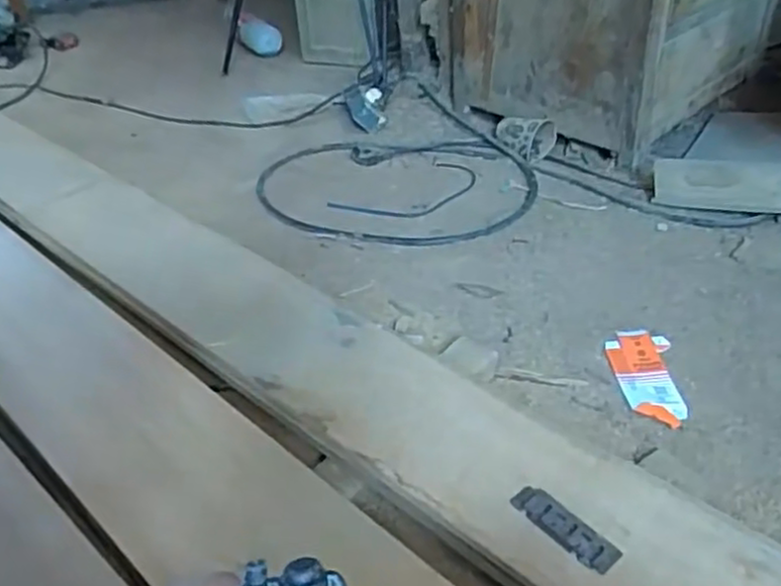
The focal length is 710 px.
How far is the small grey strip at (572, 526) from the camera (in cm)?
57.6
